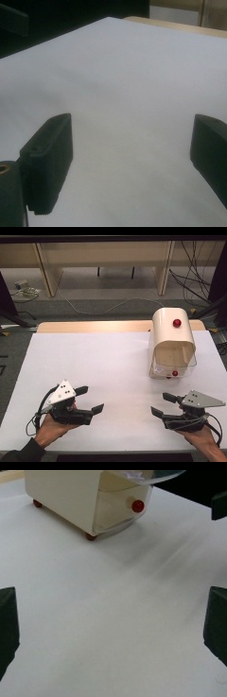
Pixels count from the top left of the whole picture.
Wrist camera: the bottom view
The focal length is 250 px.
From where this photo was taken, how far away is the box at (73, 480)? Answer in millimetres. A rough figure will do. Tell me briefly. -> Somewhere near 316 millimeters.
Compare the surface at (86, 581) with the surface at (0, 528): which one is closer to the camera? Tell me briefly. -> The surface at (86, 581), by the look of it.
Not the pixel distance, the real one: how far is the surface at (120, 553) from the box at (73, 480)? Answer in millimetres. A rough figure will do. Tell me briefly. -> That's roughly 116 millimeters.
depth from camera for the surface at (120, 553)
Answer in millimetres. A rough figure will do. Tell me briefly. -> Approximately 354 millimeters.
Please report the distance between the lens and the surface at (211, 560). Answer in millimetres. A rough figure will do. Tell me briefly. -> 385 millimeters from the camera.
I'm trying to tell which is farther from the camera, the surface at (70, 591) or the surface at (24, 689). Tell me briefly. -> It's the surface at (70, 591).
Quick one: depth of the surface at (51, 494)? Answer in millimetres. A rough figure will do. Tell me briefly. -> The camera is 356 millimeters from the surface at (51, 494).
